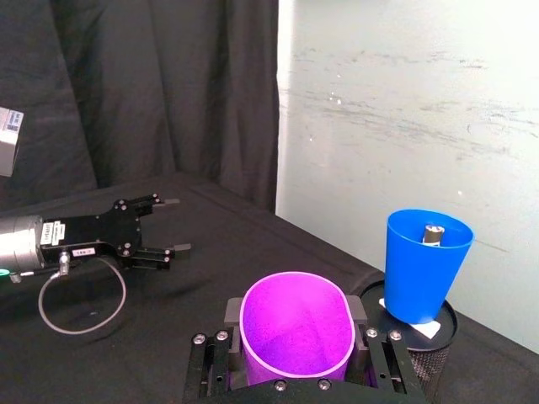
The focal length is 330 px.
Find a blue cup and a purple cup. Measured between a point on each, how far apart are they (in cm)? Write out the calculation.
Blue cup: at (422, 271), depth ~ 24.3 cm
Purple cup: at (296, 323), depth ~ 16.8 cm
Gap across the image ~ 10.0 cm
Depth gap = 24.3 - 16.8 = 7.5 cm
Total distance = sqrt(gap across the image**2 + depth gap**2) = sqrt(10.0**2 + 7.5**2) = 12.5 cm
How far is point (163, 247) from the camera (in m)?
0.557
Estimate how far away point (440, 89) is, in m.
0.634
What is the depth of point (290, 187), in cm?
104.2
